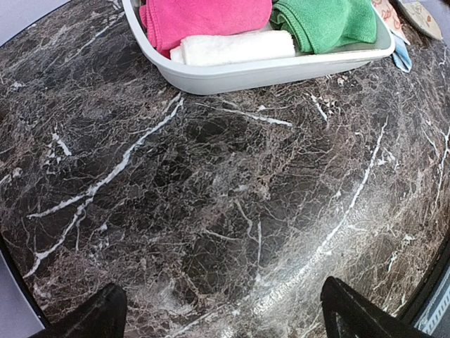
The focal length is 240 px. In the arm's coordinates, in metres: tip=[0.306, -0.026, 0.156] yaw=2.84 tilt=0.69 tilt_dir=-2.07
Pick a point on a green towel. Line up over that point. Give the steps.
Green towel: at (322, 24)
Spot straight below the gripper: (201, 260)
Gap right in the picture ≈ 0.151 m
Gap up in the picture ≈ 0.279 m
Picture right, in the arm's axes = (cos(yaw), sin(yaw)) = (cos(2.84), sin(2.84)) = (-0.955, 0.297)
Picture up, in the arm's axes = (-sin(yaw), cos(yaw)) = (-0.297, -0.955)
Move = gap right × picture right + gap up × picture up = 0.151 × (-0.955, 0.297) + 0.279 × (-0.297, -0.955) = (-0.227, -0.222) m
Target = tip + move = (0.306, -0.026) + (-0.227, -0.222) = (0.079, -0.248) m
Distance to move = √((-0.227)² + (-0.222)²) = 0.318 m
Lined up already (within 0.02 m)? 0.318 ≥ 0.02, so no
